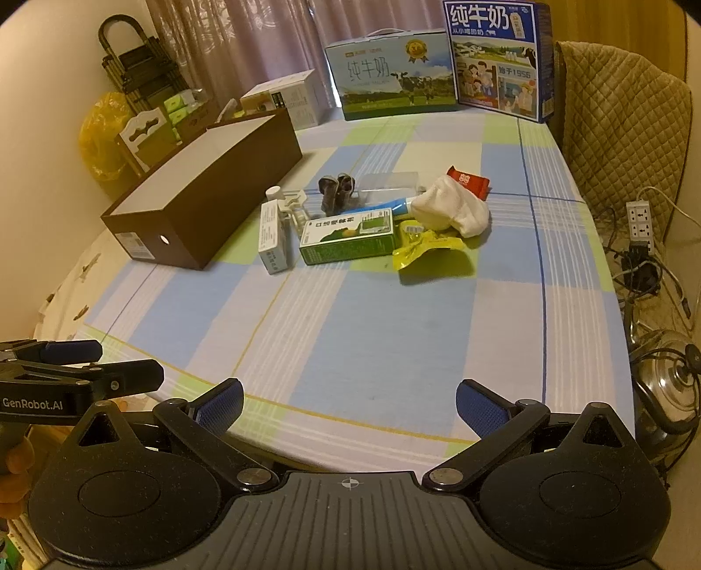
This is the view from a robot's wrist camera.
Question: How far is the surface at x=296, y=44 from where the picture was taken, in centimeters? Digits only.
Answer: 133.6

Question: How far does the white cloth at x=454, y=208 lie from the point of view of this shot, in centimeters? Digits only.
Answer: 34.9

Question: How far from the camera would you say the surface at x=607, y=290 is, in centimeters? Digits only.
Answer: 27.9

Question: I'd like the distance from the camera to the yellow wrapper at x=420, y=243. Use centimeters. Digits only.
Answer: 35.2

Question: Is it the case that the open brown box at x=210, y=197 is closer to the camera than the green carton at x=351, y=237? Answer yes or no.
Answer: no

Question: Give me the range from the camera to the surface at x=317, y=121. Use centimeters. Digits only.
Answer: 74.0

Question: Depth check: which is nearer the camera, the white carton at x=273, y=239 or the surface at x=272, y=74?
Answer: white carton at x=273, y=239

